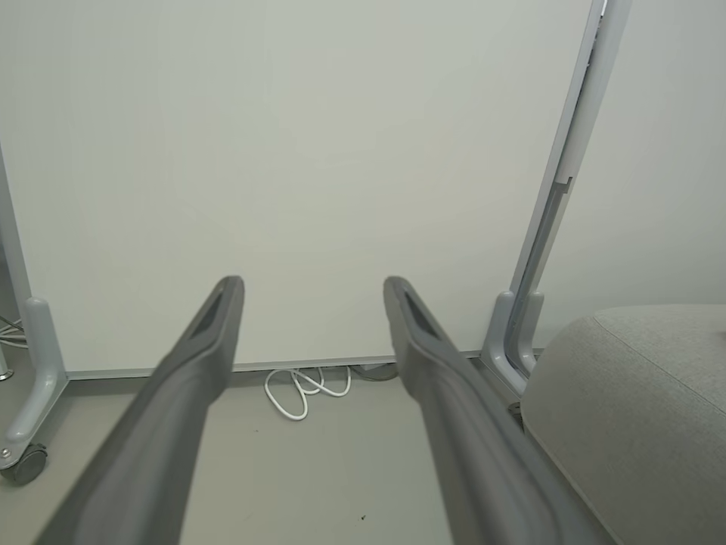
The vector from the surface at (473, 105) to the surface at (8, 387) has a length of 110 centimetres.
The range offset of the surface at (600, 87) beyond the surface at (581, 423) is 15 centimetres.
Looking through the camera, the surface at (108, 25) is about 47 centimetres away.
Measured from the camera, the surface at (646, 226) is 89 centimetres away.
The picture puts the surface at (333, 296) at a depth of 75 centimetres.
